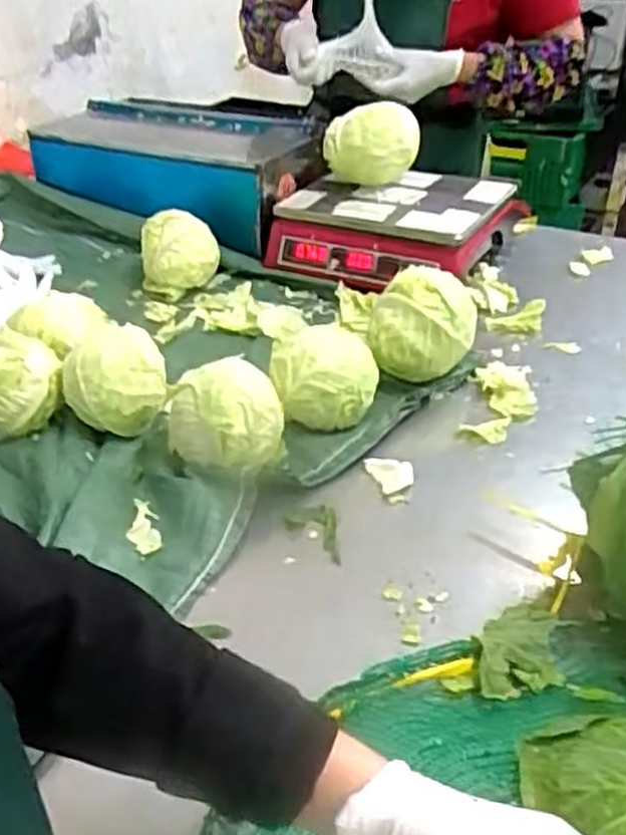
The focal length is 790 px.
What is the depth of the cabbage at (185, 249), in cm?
120.1
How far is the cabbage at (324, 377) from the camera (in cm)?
88.3
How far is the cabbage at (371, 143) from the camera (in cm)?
115.3
